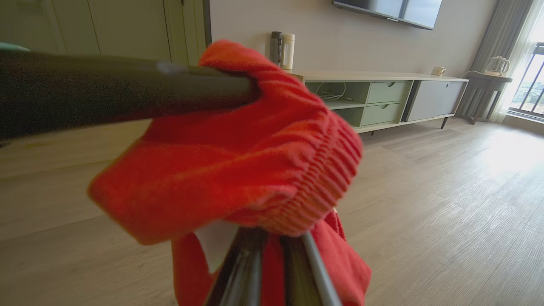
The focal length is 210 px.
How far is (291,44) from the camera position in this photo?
127.7 centimetres

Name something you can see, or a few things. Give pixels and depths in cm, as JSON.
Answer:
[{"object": "low green-grey cabinet", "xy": [382, 97], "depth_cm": 138.3}]

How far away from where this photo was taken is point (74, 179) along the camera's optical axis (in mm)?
1051

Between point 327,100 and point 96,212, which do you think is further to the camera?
point 327,100

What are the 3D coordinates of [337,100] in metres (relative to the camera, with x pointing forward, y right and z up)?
(1.362, 0.432, 0.338)

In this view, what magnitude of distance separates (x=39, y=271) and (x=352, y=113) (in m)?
1.66

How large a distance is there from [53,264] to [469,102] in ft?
12.36

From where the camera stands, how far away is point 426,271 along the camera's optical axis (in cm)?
67.4

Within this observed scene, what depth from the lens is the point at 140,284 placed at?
1.996 ft

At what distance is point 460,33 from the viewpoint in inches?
84.59

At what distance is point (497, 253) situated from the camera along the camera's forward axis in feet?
2.44

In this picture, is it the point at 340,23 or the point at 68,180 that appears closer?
the point at 68,180

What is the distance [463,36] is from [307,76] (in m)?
2.41

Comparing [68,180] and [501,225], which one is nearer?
[501,225]

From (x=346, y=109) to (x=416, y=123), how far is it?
1.26 m

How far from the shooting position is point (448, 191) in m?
1.11

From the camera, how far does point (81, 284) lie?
609mm

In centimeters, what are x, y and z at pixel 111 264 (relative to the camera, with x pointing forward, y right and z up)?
(66.9, -52.2, -36.7)
